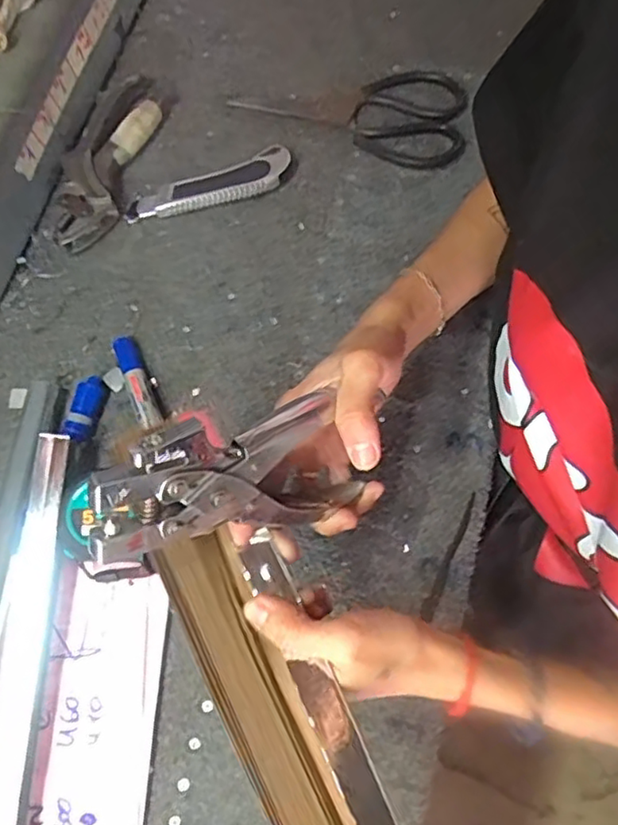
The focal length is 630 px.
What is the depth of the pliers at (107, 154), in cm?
55.8
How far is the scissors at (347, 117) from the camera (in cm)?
56.6
